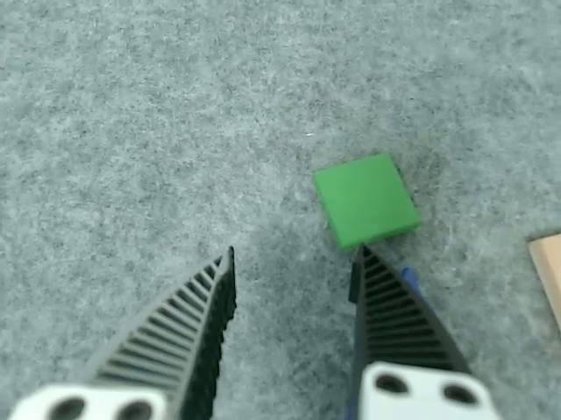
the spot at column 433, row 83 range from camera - 19 centimeters
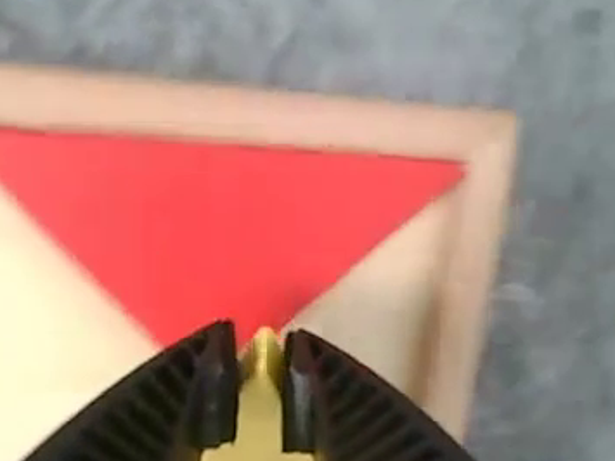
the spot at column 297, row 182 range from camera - 15 centimeters
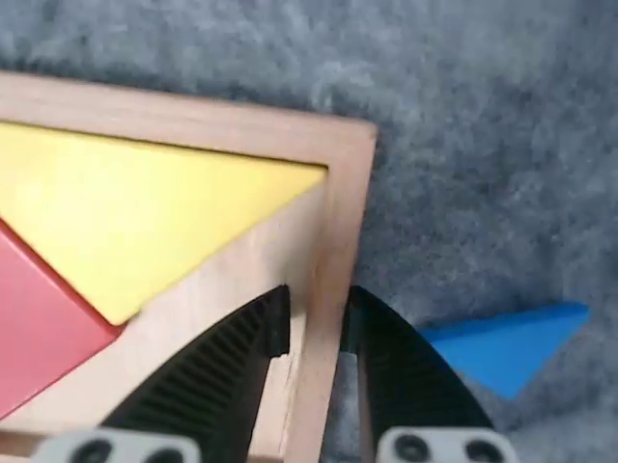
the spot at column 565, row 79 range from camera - 10 centimeters
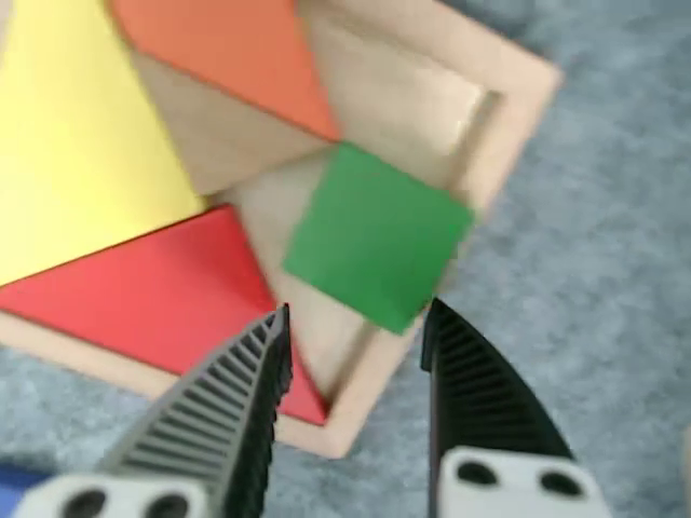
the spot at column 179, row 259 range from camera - 12 centimeters
